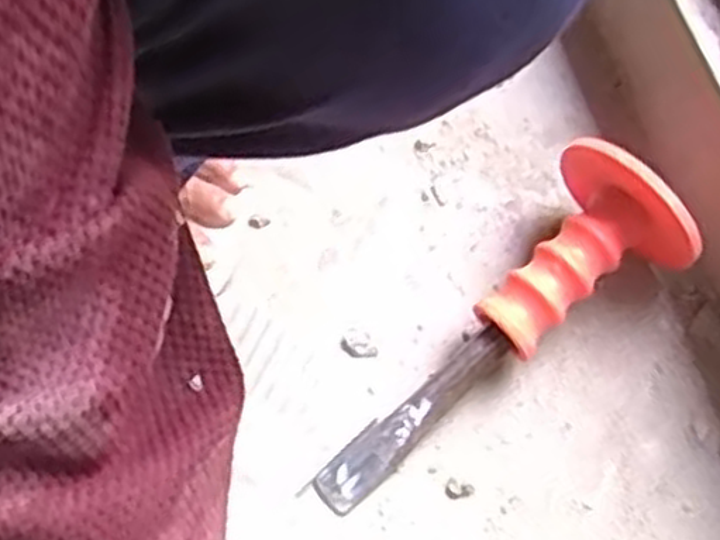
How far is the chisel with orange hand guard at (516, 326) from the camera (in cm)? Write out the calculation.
Edges: (310, 482), (689, 210)
True size ≈ 21.3 cm
Size in pixels = sqrt((689 - 310)^2 + (482 - 210)^2) = 467 px
Focal length ≈ 1000 px
Depth = focal length * true size / size in pixels = 1000 * 21.3 / 467 = 45.6 cm
